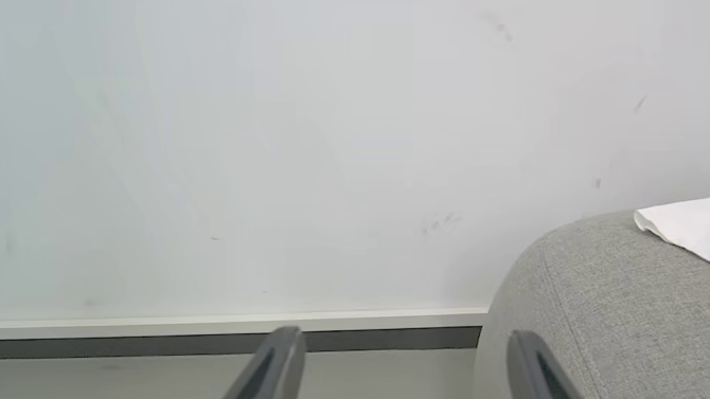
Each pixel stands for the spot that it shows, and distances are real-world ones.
d(the spot at pixel x=699, y=17, the spot at pixel x=596, y=96) = 12 centimeters
d(the spot at pixel x=195, y=385, the pale wall at pixel x=265, y=102) = 41 centimeters
d(the spot at pixel x=106, y=384, the spot at pixel x=16, y=394) = 13 centimeters
d(the spot at pixel x=386, y=308, the spot at pixel x=94, y=187) = 40 centimeters
less depth (the pale wall at pixel x=265, y=102 vs the spot at pixel x=16, y=394) = The pale wall at pixel x=265, y=102
